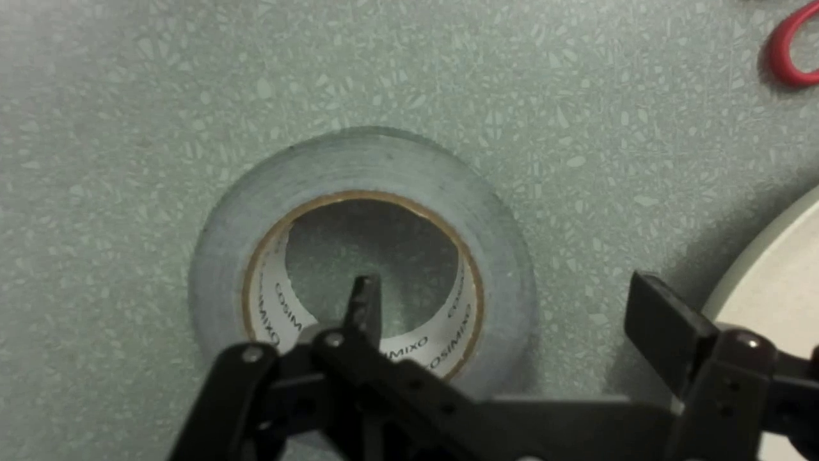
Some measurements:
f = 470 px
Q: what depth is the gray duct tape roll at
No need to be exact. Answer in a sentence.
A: Its depth is about 158 mm.
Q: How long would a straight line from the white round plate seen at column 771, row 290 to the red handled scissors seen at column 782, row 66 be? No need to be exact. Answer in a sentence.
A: They're about 93 mm apart.
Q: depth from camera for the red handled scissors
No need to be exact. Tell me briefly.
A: Maybe 182 mm.
